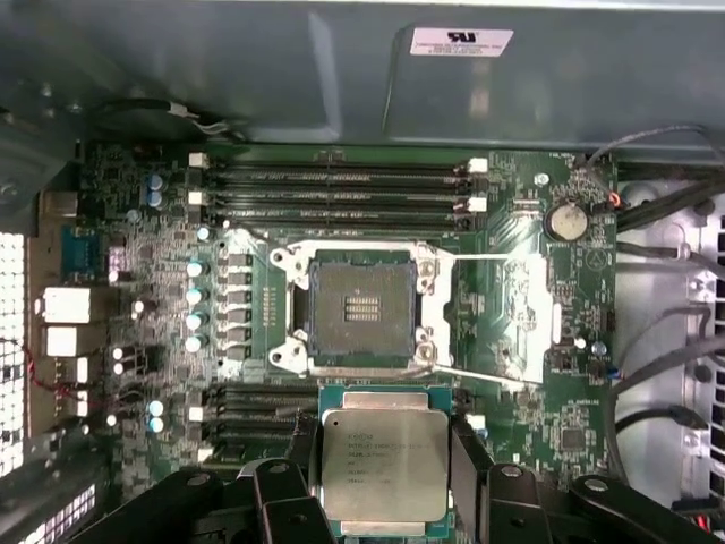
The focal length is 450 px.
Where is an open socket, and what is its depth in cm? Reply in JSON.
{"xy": [363, 307], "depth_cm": 25.1}
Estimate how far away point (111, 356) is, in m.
0.25
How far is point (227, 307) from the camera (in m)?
0.25
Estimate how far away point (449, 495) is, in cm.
14.9
